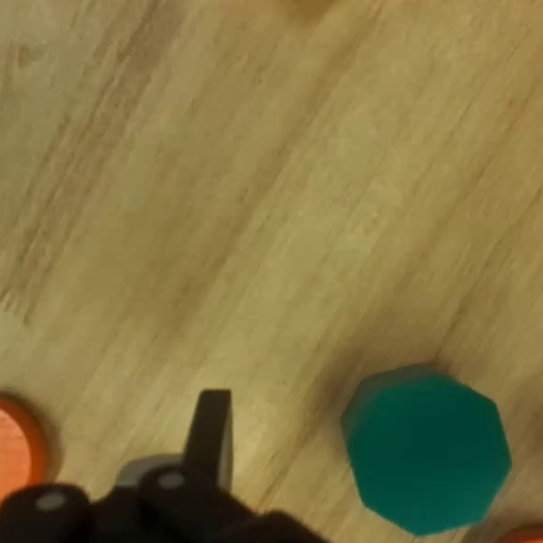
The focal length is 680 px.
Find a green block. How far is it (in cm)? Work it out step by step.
Pixel: (424, 433)
Edge pixels: (352, 467), (503, 429)
Size in the image = √((503 - 352)² + (467 - 429)²) = 156 px
Actual size ≈ 3.6 cm
Distance from the camera = focal length × actual size / size in the image = 680 × 3.6 / 156 = 15.7 cm
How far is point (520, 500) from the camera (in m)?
0.198
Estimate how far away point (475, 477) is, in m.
0.159
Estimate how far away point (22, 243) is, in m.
0.206
